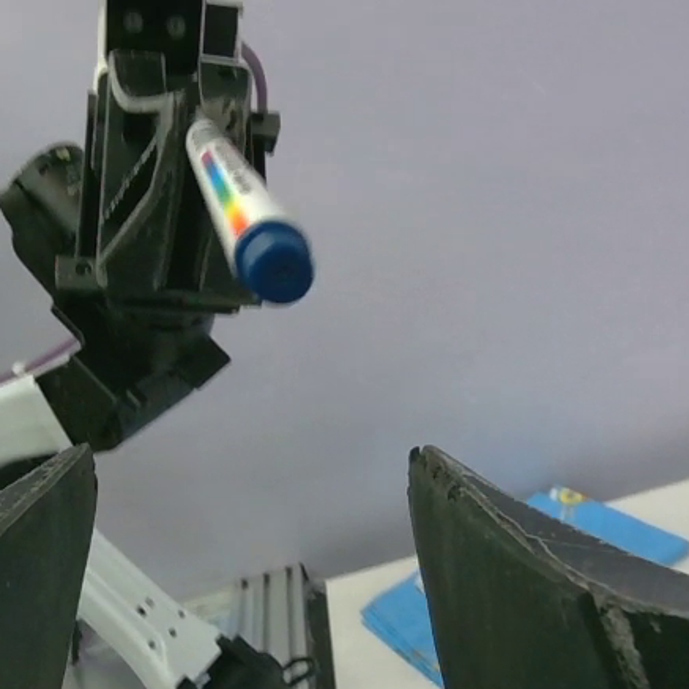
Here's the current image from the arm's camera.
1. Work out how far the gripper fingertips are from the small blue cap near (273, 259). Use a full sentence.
The gap between the jaw tips and the small blue cap near (273, 259) is about 2.8 inches.
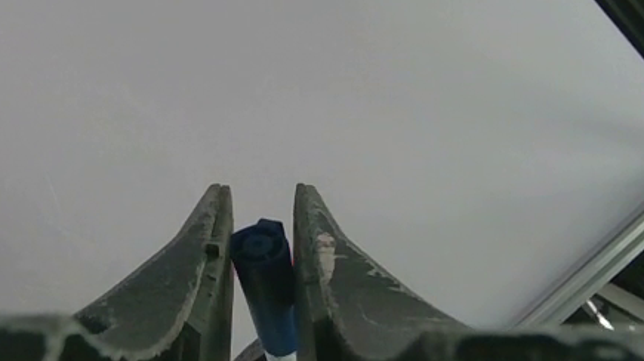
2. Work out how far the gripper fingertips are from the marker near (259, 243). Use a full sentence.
The gap between the jaw tips and the marker near (259, 243) is about 0.9 inches.
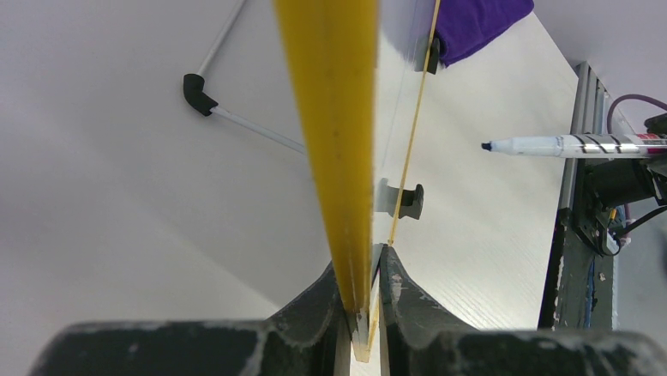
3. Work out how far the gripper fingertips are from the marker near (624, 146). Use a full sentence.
The gap between the jaw tips and the marker near (624, 146) is about 4.5 inches.
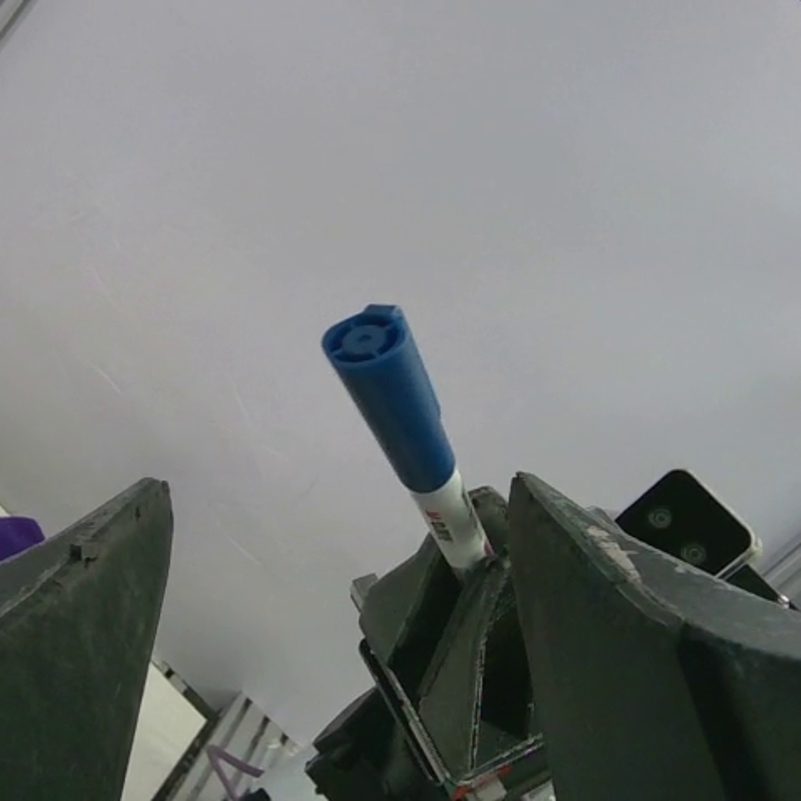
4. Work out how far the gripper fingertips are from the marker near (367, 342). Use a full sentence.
The gap between the jaw tips and the marker near (367, 342) is about 2.2 inches.
